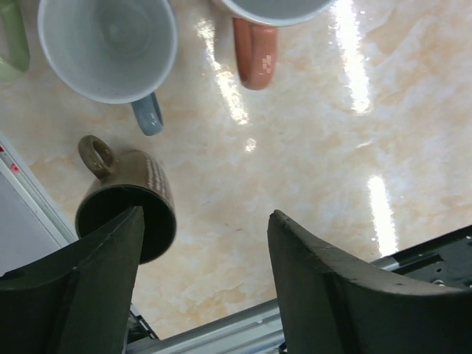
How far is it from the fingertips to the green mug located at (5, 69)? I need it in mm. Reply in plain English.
From the fingertips, the distance to the green mug located at (5, 69) comes to 136mm.

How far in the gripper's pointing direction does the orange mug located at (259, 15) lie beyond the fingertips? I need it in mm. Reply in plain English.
Only counting the approach direction, the orange mug located at (259, 15) is forward of the fingertip plane by 72mm.

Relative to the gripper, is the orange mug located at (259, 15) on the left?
Nope.

